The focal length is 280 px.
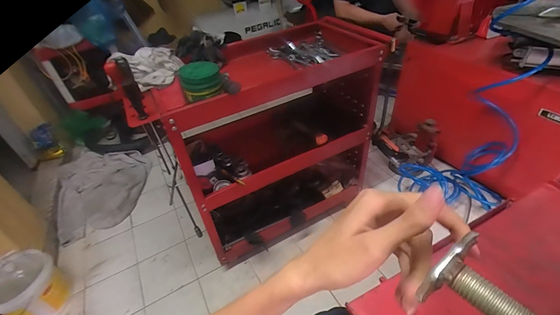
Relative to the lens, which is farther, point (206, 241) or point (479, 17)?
point (479, 17)

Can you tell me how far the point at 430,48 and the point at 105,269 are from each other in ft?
5.921

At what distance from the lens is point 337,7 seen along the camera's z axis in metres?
1.710

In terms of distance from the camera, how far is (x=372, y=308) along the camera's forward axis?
495 mm

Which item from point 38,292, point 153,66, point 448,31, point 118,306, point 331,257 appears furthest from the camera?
point 448,31

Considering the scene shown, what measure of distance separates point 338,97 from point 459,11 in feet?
2.383

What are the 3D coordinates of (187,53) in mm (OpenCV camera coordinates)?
(-304, -339, 911)

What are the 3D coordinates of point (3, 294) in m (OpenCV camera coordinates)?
(-0.988, 0.489, 0.995)

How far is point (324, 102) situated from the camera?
3.869 feet

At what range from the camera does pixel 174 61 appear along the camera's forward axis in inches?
34.47

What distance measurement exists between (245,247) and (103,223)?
2.626 feet

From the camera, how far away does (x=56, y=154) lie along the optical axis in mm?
1730

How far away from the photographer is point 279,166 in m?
0.944

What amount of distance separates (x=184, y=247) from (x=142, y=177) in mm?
620

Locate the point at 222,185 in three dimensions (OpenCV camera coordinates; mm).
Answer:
(-185, 89, 898)

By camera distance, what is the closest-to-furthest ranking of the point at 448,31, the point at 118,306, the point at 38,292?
the point at 38,292, the point at 118,306, the point at 448,31

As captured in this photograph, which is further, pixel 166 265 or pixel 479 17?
pixel 479 17

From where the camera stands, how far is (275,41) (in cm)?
107.5

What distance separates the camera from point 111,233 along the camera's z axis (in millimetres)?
1316

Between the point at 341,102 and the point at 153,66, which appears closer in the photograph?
the point at 153,66

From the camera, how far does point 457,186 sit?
4.101ft

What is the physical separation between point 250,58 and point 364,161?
2.005 feet

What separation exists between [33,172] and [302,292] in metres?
2.051
